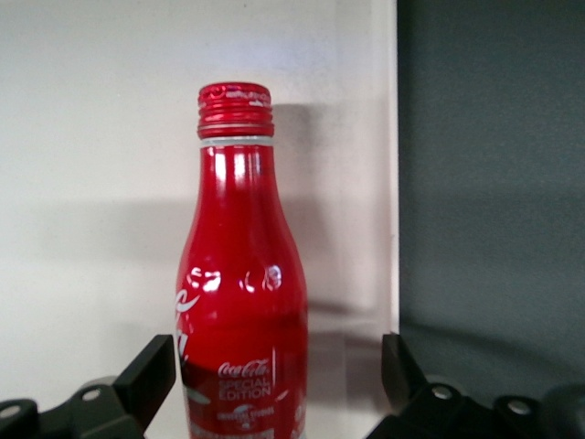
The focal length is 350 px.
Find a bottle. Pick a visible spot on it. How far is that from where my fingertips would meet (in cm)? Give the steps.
Where the fingertips would meet: pixel (274, 341), depth ≈ 15.5 cm
Bottle: pixel (239, 303), depth ≈ 12.1 cm
Forward = object depth - fingertip depth = 12.1 - 15.5 = -3.4 cm
Right of the fingertips ≈ -1.0 cm
Down from the fingertips ≈ -2.5 cm
Total distance = √(forward² + right² + down²) = √((-3.4)² + (-1.0)² + (-2.5)²) = 4.3 cm
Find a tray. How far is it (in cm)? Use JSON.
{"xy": [92, 137], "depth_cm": 18.9}
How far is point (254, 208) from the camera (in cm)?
12.9
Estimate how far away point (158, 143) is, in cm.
18.1
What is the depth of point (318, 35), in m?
0.158
